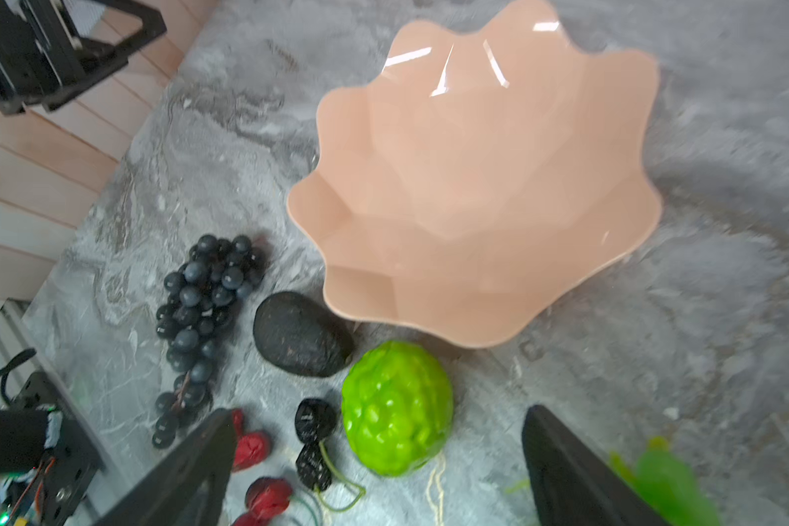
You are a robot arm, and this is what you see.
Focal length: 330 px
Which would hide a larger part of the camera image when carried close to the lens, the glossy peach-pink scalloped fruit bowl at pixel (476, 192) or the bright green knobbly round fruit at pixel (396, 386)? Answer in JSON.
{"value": "the glossy peach-pink scalloped fruit bowl"}
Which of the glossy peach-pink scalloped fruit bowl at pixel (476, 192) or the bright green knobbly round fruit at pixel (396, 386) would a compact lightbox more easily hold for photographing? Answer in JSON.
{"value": "the bright green knobbly round fruit"}
